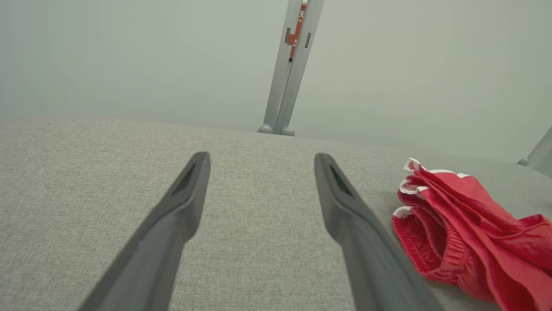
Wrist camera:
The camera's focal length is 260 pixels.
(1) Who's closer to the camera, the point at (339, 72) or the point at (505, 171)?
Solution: the point at (505, 171)
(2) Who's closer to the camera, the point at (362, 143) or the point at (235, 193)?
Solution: the point at (235, 193)
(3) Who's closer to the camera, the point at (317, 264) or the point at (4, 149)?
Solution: the point at (317, 264)
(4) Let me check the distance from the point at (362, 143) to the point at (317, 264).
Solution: 0.67 m
